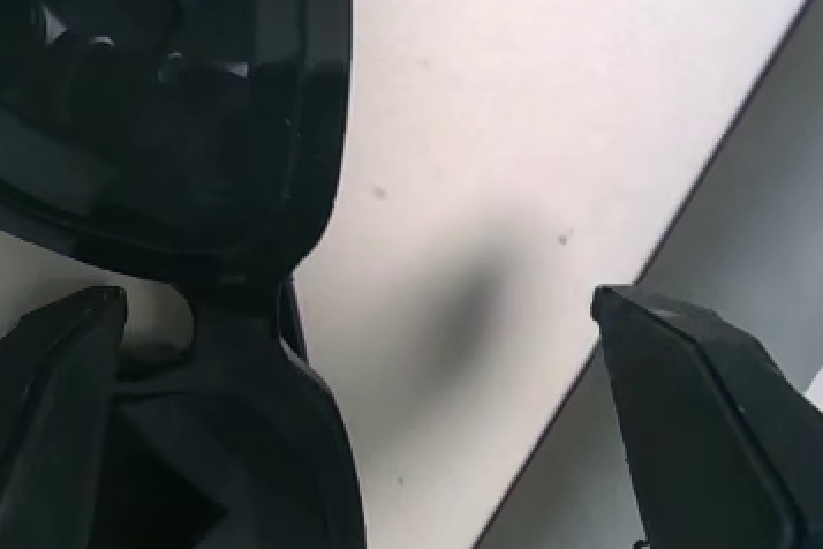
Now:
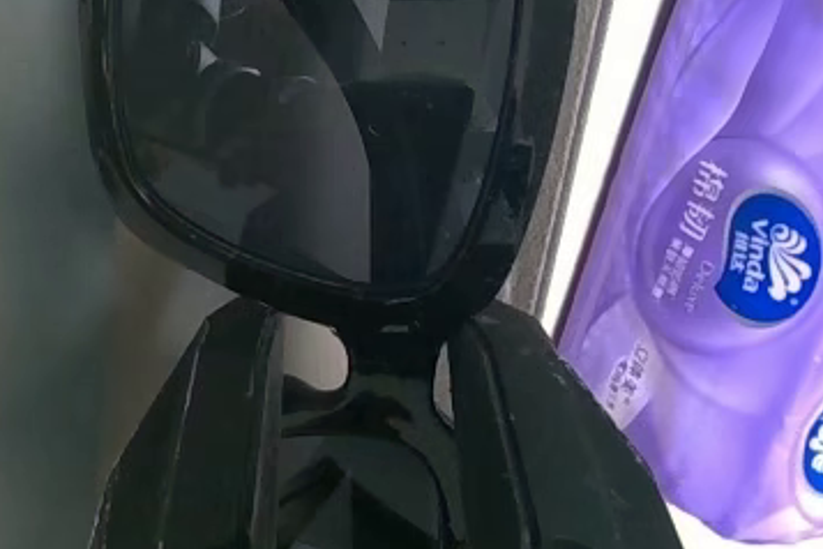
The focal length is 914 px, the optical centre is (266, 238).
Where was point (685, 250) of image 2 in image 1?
out of view
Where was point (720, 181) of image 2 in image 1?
out of view
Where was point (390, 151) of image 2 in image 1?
moved
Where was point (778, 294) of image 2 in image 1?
out of view
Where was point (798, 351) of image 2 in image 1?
out of view
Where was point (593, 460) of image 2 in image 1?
on the gripper
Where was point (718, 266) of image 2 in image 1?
out of view
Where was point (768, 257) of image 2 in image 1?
out of view
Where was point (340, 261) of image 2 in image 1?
moved
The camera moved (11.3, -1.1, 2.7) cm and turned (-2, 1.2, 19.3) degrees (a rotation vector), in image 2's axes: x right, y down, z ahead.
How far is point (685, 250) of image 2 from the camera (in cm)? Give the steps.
Match in image 1: out of view, so can't triangulate
Depth ≈ 19.4 cm
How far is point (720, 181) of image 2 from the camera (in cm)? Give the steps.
Match in image 1: out of view, so can't triangulate
Depth ≈ 18.9 cm
